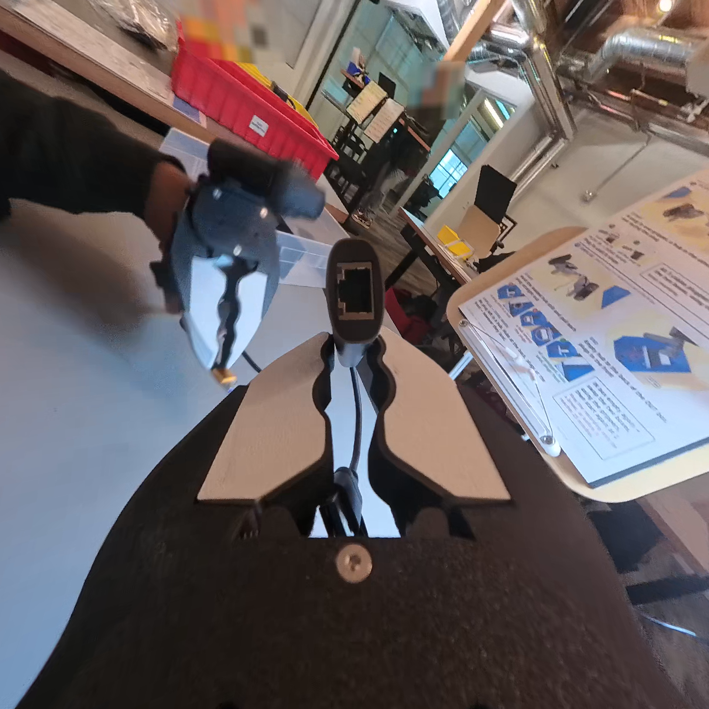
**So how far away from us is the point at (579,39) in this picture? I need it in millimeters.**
3545 millimeters

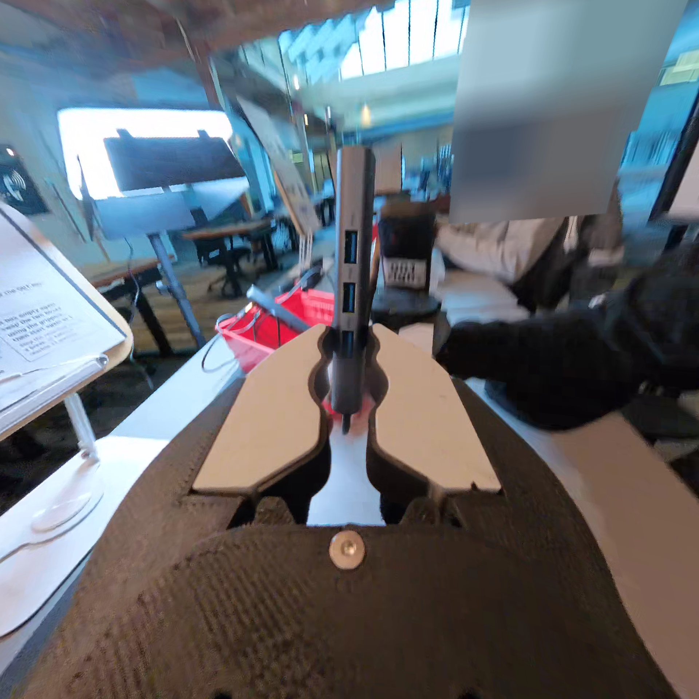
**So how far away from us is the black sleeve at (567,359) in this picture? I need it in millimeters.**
379 millimeters

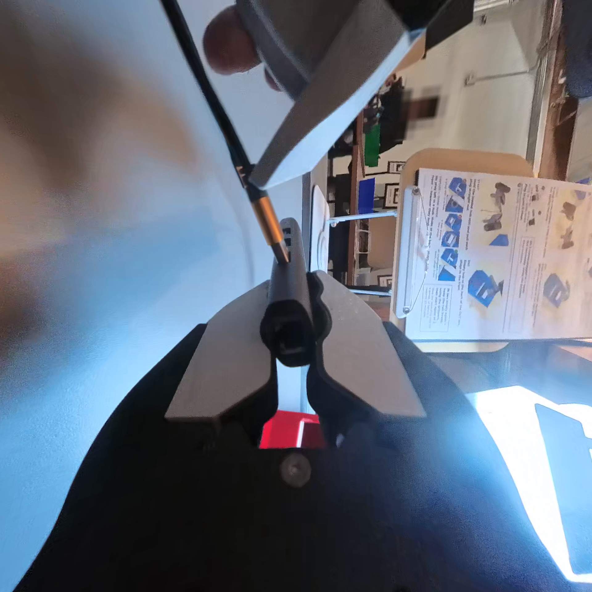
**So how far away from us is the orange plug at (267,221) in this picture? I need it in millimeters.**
98 millimeters

